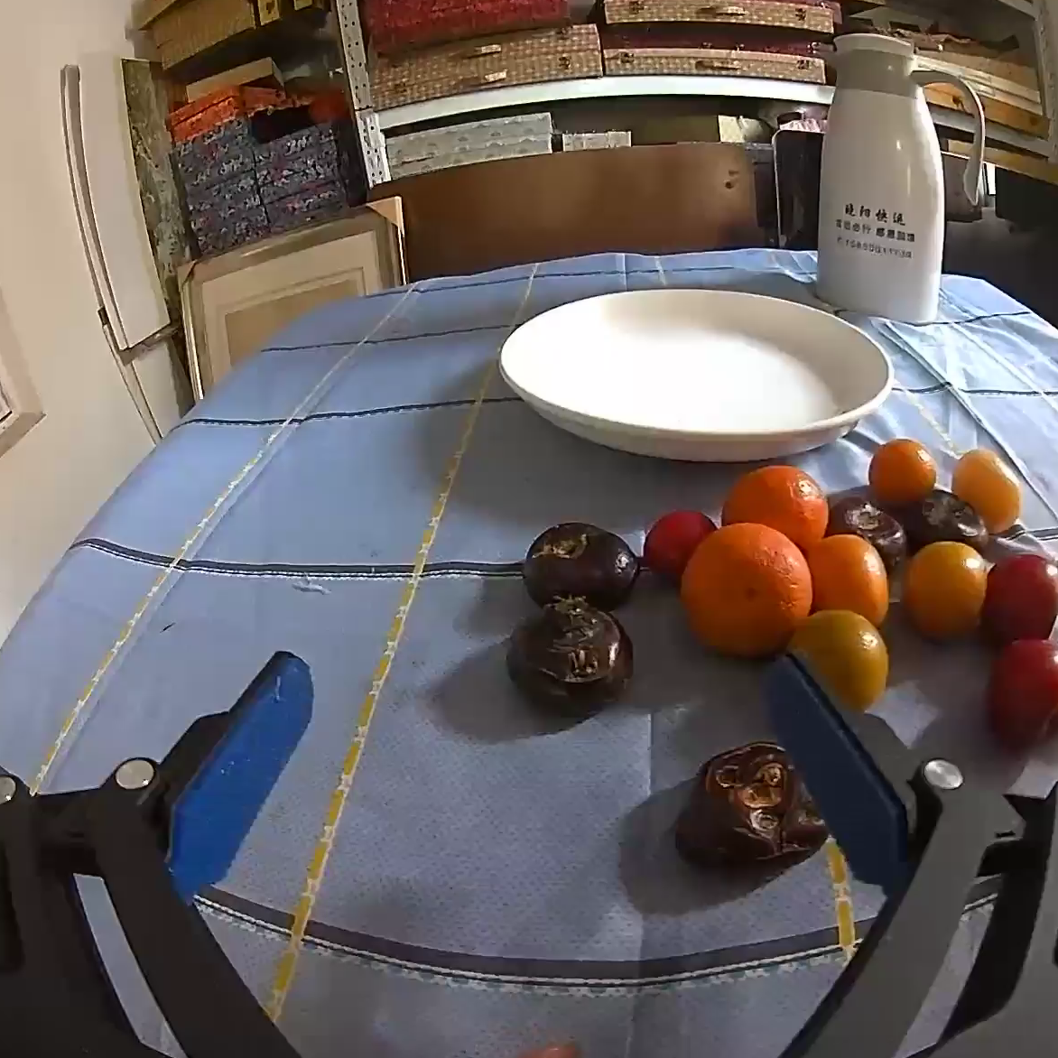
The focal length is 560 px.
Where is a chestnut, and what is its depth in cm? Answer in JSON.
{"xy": [573, 558], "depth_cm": 21.8}
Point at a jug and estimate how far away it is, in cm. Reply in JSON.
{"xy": [879, 212], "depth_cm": 39.3}
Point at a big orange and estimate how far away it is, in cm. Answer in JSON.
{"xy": [744, 583], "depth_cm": 17.1}
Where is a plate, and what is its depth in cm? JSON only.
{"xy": [669, 371], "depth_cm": 37.4}
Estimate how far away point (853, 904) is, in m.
0.107
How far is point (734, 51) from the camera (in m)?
0.882
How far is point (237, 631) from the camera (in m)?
0.228
